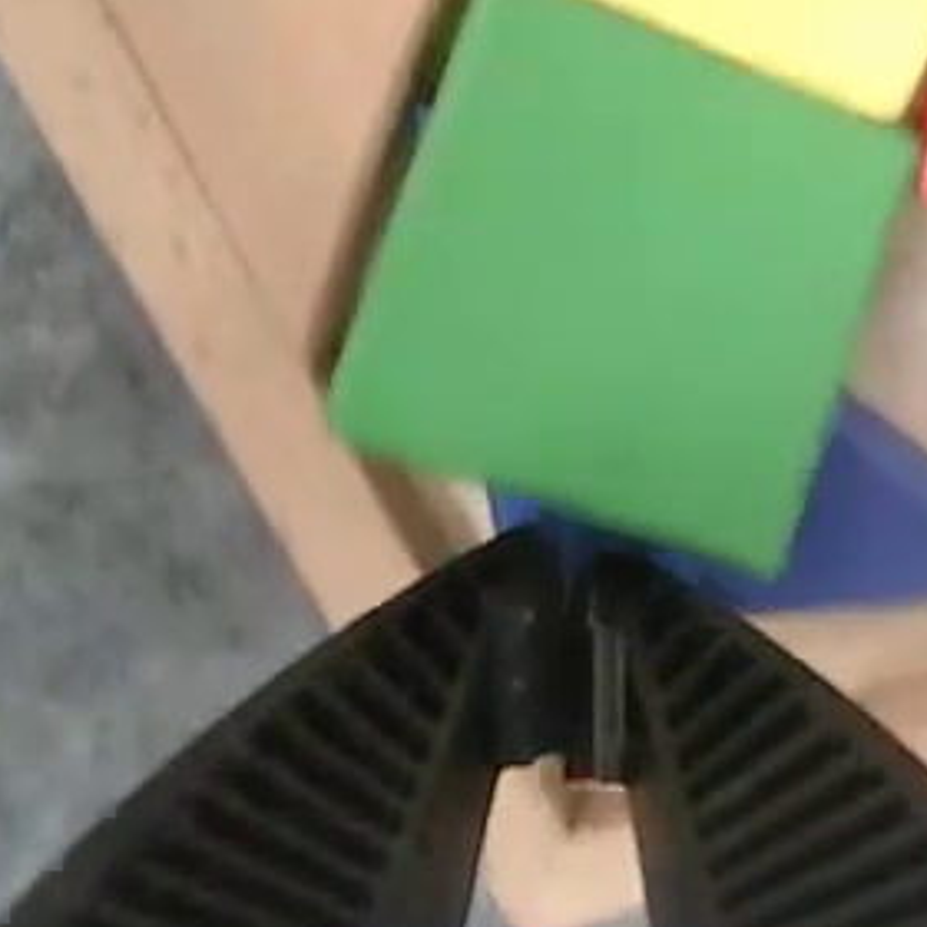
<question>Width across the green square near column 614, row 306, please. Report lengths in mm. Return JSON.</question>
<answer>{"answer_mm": 37}</answer>
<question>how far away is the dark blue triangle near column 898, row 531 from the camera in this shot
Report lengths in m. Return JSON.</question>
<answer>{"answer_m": 0.131}</answer>
